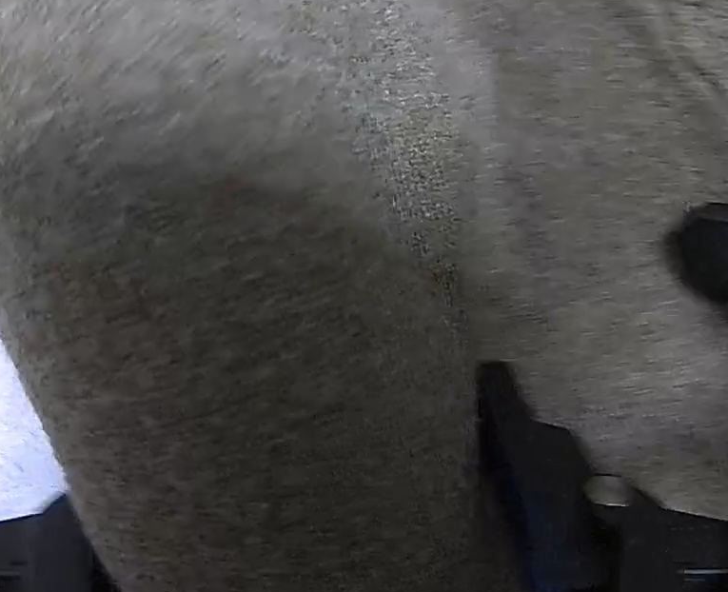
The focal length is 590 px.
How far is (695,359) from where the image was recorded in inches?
5.74

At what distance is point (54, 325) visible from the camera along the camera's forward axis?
6.4 centimetres

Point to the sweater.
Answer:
[301, 148]

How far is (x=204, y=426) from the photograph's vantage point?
0.07m

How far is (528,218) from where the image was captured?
0.15 m

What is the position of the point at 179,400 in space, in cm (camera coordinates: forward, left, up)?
(6.8, 2.2, -1.3)

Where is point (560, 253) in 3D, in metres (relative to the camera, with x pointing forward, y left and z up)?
(0.147, -0.051, 0.010)

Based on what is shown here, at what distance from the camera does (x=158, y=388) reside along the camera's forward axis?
0.221ft

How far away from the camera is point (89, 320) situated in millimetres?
65

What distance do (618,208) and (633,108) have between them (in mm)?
29

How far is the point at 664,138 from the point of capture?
14.3cm

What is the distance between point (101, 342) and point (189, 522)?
0.03 m

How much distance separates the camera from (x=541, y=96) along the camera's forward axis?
14.4 cm

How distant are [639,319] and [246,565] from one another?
120mm
